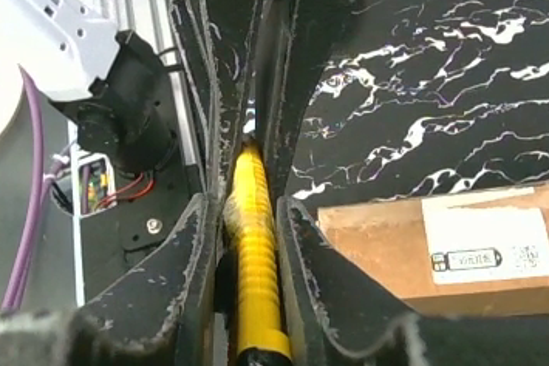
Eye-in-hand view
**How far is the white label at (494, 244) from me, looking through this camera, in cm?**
about 40.0cm

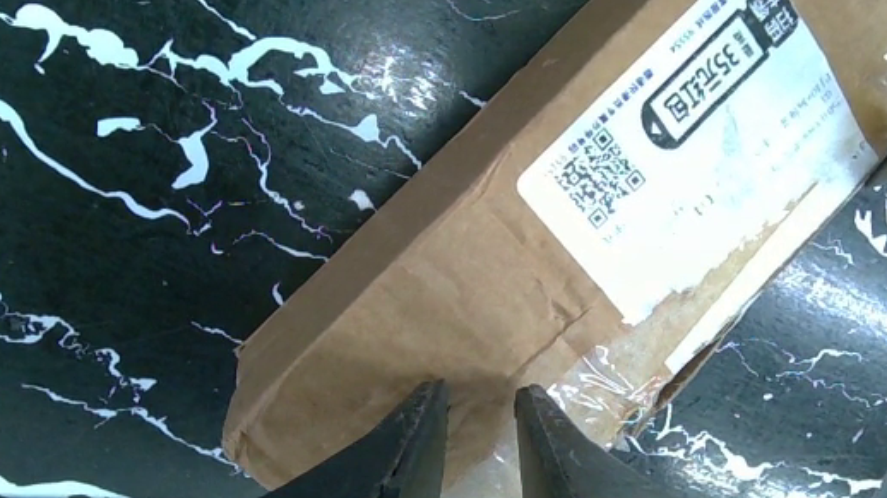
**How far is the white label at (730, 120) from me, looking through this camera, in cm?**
about 15.0cm

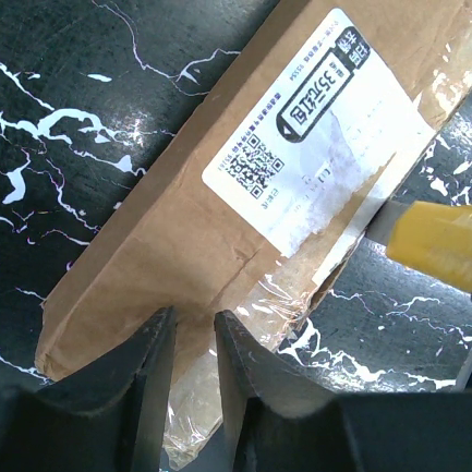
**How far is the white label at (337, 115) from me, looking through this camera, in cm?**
about 14.9cm

